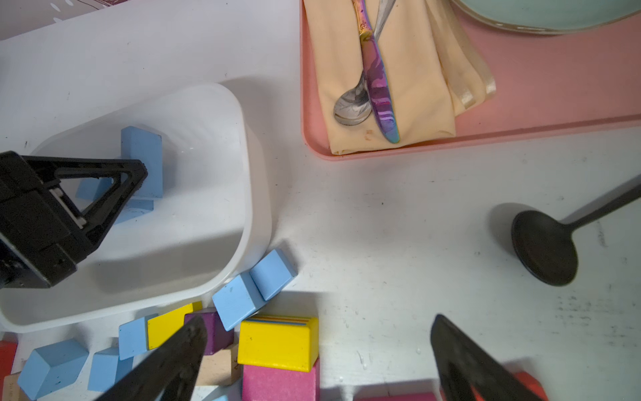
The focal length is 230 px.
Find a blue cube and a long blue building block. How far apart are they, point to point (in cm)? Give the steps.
Blue cube: at (272, 273), depth ≈ 19.4 cm
Long blue building block: at (132, 331), depth ≈ 21.1 cm
Offset across the image ≈ 14.7 cm
Depth offset = 21.1 - 19.4 = 1.7 cm
Distance = sqrt(offset across the image^2 + depth offset^2) = sqrt(14.7^2 + 1.7^2) = 14.8 cm
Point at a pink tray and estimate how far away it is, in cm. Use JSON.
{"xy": [568, 82], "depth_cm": 18.9}
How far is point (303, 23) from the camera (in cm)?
26.0
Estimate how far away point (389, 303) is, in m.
0.18
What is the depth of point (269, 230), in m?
0.20
